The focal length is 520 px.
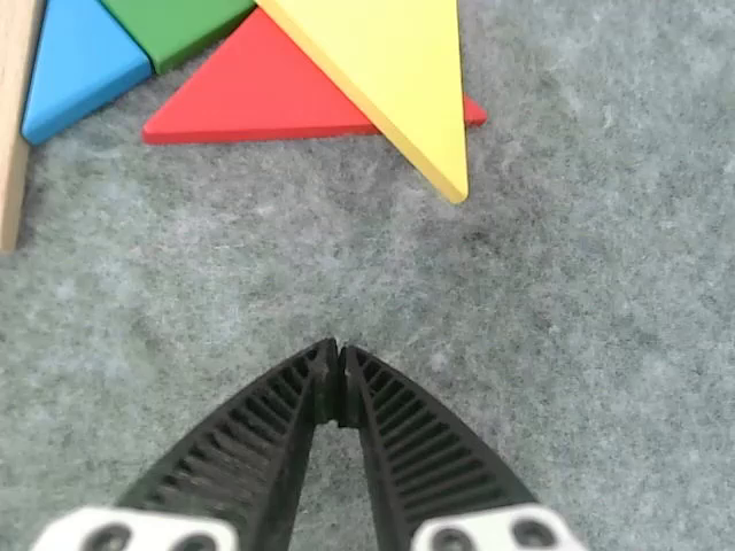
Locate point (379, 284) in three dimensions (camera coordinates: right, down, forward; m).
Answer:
(0.005, 0.004, 0.148)

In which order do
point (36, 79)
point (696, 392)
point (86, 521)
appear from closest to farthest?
point (86, 521) < point (36, 79) < point (696, 392)

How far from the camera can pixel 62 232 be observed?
133 mm

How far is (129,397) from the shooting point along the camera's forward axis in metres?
0.13

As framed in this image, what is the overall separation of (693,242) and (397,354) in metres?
0.11

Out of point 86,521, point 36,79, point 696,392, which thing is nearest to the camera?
point 86,521

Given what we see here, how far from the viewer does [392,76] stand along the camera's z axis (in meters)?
0.15

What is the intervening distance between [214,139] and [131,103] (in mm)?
23

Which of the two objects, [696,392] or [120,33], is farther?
[696,392]

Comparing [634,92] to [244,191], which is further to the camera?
[634,92]

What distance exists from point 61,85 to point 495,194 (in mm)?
122

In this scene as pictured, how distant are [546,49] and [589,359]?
0.325 feet

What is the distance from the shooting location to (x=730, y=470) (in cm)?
16.6

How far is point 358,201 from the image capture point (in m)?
0.15

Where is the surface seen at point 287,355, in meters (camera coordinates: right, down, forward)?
(-0.020, 0.023, 0.141)

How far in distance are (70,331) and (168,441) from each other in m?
0.04

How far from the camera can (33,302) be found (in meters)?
0.13

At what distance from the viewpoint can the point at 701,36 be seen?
0.18 m

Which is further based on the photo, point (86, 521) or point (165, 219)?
point (165, 219)

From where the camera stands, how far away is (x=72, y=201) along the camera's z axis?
0.13 meters

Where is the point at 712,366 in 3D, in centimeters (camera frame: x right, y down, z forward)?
(11.3, 3.1, 16.9)

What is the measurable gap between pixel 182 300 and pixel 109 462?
0.142 feet

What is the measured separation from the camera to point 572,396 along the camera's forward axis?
0.515 ft
